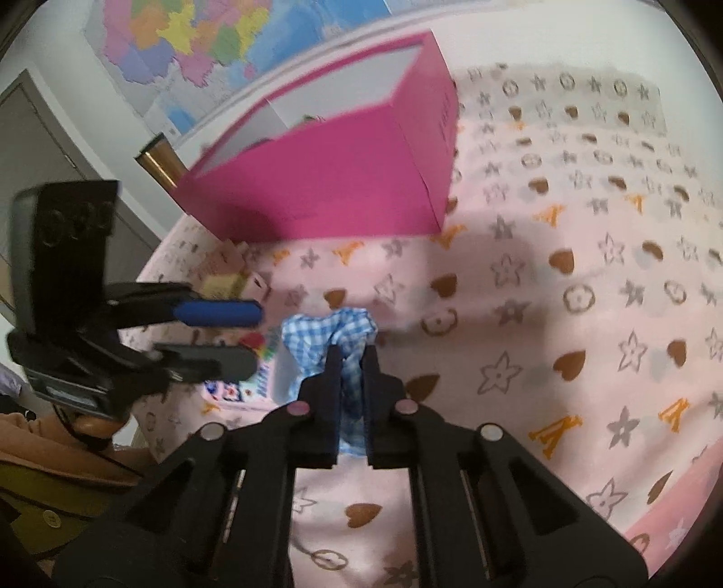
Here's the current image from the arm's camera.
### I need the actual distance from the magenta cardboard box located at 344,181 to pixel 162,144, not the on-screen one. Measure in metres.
0.505m

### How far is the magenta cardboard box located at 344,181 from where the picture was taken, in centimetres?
17.7cm

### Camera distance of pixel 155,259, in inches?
19.0in

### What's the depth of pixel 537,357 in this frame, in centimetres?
11.2cm

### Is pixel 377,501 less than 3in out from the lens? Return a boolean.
false

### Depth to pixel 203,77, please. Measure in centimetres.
39.3cm

